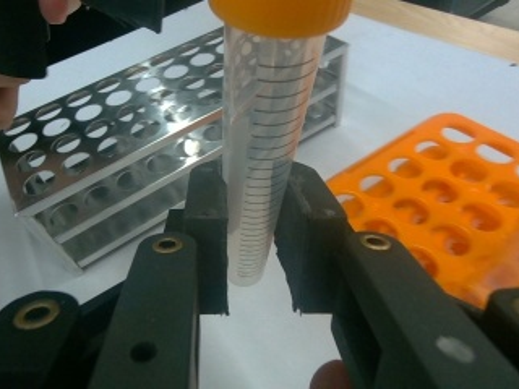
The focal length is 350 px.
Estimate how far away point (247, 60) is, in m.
0.061
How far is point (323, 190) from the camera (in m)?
0.088
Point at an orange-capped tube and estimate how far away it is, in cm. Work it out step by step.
Position in the image: (270, 18)
Edge pixels: (223, 19), (344, 19)
Size in pixels = 344 - 223 = 121 px
Actual size ≈ 2.0 cm
Depth = focal length * actual size / size in pixels = 350 * 2.0 / 121 = 5.8 cm
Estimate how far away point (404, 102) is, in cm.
31.1
